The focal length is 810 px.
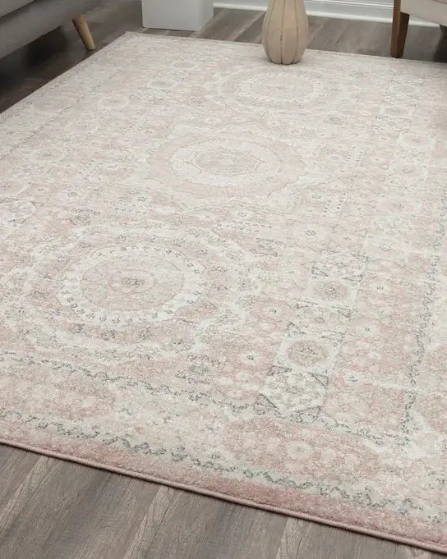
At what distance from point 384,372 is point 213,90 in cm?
169

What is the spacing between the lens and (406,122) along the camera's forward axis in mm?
2665

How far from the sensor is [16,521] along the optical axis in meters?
1.25

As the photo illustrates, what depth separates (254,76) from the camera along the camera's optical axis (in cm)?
309

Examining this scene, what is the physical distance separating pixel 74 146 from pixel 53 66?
895 mm

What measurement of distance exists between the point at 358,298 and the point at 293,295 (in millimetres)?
141

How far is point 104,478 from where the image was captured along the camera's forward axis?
133 centimetres

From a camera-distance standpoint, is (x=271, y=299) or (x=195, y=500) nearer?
(x=195, y=500)

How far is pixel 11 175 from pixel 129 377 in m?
1.02

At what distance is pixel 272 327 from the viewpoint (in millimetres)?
1663

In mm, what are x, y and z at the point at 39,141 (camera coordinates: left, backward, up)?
(574, -2528, 432)

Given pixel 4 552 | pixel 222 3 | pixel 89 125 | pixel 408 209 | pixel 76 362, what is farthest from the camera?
pixel 222 3

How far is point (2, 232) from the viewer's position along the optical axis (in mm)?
2012

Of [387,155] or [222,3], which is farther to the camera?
[222,3]

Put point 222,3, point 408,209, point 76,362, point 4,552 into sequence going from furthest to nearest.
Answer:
point 222,3, point 408,209, point 76,362, point 4,552

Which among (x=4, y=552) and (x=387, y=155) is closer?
(x=4, y=552)

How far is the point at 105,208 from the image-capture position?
6.98 feet

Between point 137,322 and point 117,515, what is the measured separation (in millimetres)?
497

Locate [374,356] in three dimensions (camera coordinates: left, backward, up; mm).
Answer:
(-294, -1581, -150)

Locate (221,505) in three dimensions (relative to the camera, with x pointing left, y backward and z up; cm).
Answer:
(0, -128, -35)

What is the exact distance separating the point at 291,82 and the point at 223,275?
143cm

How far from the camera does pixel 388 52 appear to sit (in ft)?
11.4

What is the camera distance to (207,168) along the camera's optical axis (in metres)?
2.34
